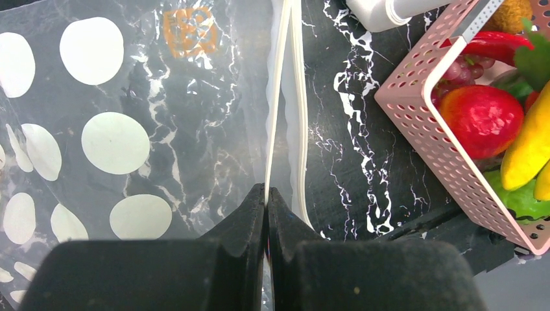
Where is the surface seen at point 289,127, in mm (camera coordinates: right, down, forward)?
(20, -31, 291)

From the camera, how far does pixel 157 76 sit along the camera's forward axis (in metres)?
0.244

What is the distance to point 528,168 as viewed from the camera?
27.0cm

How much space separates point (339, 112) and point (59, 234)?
0.963 feet

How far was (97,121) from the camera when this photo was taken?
236 millimetres

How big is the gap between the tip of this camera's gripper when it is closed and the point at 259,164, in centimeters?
14.2

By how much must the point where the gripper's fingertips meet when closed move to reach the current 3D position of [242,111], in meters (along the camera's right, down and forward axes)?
(-0.024, -0.063, 0.125)

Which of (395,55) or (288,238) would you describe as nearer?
(288,238)

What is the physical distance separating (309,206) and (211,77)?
17.3 centimetres

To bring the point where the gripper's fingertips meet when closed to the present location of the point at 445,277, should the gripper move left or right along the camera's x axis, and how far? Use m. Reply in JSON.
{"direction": "right", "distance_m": 0.022}

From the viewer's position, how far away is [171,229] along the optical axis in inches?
10.78

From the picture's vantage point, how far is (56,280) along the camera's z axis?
30 mm

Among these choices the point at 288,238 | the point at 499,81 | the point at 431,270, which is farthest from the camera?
the point at 499,81

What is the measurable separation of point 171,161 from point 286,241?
21.0 centimetres

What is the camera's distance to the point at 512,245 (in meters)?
0.460

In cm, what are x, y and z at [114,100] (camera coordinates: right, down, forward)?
(-13.3, -4.9, 23.7)

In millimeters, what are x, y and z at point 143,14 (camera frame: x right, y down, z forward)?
(-106, -120, 232)

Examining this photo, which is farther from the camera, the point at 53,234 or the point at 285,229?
the point at 53,234

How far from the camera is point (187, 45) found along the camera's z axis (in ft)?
0.812

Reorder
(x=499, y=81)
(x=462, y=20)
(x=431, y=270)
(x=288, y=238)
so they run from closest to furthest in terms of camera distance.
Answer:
(x=431, y=270), (x=288, y=238), (x=462, y=20), (x=499, y=81)

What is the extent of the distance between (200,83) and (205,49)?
3.0 cm

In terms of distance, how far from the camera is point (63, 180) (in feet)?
0.774

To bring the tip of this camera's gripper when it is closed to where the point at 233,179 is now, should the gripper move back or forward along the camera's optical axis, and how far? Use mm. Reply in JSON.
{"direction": "forward", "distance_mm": 135}

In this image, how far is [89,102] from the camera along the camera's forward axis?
0.232m

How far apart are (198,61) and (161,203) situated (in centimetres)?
13.7

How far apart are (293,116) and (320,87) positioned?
0.044 meters

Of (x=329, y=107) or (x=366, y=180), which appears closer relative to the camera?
(x=329, y=107)
